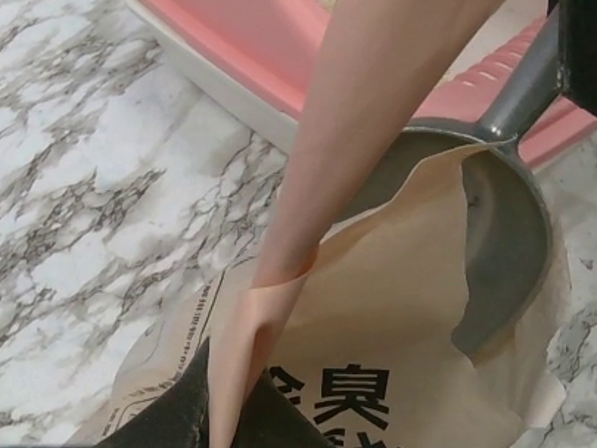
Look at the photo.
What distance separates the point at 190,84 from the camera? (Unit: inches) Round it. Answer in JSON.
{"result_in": 19}
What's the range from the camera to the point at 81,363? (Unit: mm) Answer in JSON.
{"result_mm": 363}
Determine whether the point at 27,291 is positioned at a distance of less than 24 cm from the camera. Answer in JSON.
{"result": false}
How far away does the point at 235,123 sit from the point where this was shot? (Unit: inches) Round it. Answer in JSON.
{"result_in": 18}
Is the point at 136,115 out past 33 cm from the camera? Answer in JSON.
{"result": true}
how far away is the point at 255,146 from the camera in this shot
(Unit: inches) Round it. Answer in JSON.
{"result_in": 18}
